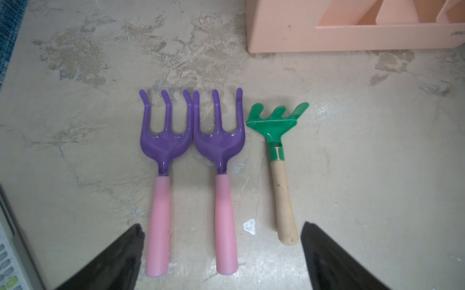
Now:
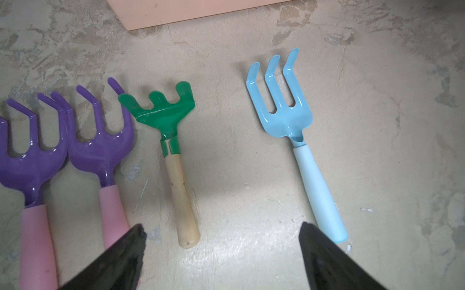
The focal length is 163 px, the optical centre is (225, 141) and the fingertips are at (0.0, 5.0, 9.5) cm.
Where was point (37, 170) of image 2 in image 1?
[167, 148]
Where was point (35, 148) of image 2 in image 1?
[168, 130]
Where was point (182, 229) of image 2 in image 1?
[287, 227]
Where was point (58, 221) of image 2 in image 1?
[175, 193]
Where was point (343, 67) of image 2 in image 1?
[437, 115]
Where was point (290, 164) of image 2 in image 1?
[379, 194]
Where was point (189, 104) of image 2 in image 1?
[293, 120]
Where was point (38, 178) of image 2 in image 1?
[167, 155]
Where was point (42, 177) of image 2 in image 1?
[171, 154]
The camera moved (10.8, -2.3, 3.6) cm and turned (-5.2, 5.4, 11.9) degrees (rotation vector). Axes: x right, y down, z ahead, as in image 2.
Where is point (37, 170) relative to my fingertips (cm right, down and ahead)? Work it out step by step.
In image 1: (167, 148)
Lens distortion: small
With the camera's turn undone = (167, 148) rotated by (5.2, -5.4, -11.9) degrees = (151, 147)
Disparity in x = 151 - 37 = 114 px
Pixels from centre = 151 - 225 = -74 px
Depth = (focal length × move right - pixels from centre × move ahead) / disparity = (163 × 10.8 - (-74) × 3.6) / 114 = (1760.4 - (-266.4)) / 114 = 2026.8 / 114 = 17.8 cm
Right of the camera ≈ -20.7 cm
Down from the camera ≈ 3.0 cm
From the fingertips = (right, down, depth) - fingertips = (-20.7, 3.0, 17.8) - (0.0, 5.0, 9.5) = (-20.7, -2.0, 8.3) cm
Between the fingers? no
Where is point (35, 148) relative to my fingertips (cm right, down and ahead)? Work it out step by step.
In image 1: (168, 130)
Lens distortion: small
With the camera's turn undone = (168, 130) rotated by (5.2, -5.4, -11.9) degrees = (147, 129)
Disparity in x = 147 - 35 = 112 px
Pixels from centre = 147 - 225 = -78 px
Depth = (focal length × move right - pixels from centre × move ahead) / disparity = (163 × 10.8 - (-78) × 3.6) / 112 = (1760.4 - (-280.8)) / 112 = 2041.2 / 112 = 18.2 cm
Right of the camera = (x - centre x) × depth / focal length = (35 - 225) × 18.2 / 163 = -21.2 cm
Down from the camera = (y - centre y) × depth / focal length = (148 - 141) × 18.2 / 163 = 0.8 cm
From the fingertips = (right, down, depth) - fingertips = (-21.2, 0.8, 18.2) - (0.0, 5.0, 9.5) = (-21.2, -4.2, 8.7) cm
Between the fingers? no
